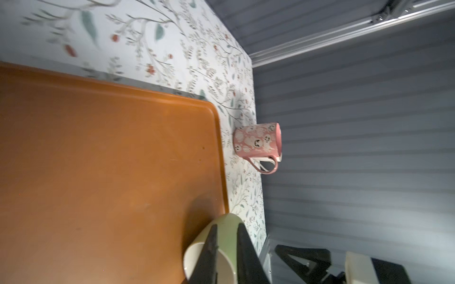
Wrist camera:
Measured from the fingertips, the orange tray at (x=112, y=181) is 133 mm away.
The horizontal offset in the image from the tool tip to the pink mug at (x=258, y=138) is 78 mm right.
The forward distance from the fingertips along the gripper's axis to the pink mug at (x=258, y=138) is 301 mm.
The forward distance from the fingertips along the gripper's axis to the yellow-green mug at (x=228, y=221) is 118 mm.
